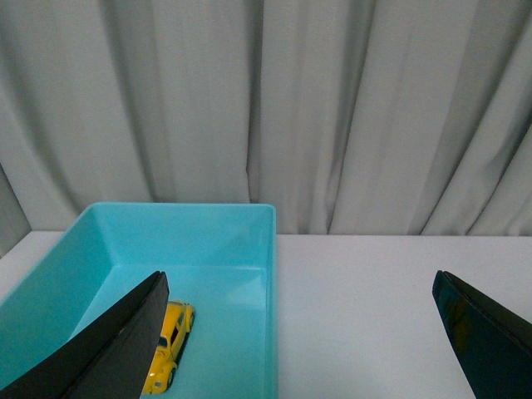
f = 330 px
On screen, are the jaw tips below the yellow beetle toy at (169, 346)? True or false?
False.

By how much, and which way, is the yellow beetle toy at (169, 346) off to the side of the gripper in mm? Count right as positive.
-106

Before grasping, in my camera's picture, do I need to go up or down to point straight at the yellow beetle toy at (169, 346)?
down

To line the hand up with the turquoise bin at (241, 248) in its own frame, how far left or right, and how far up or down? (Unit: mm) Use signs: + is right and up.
(-42, -216)

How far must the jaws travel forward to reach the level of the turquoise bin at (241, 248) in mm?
292

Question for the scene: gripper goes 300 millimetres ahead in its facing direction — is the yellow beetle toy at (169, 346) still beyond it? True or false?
False.

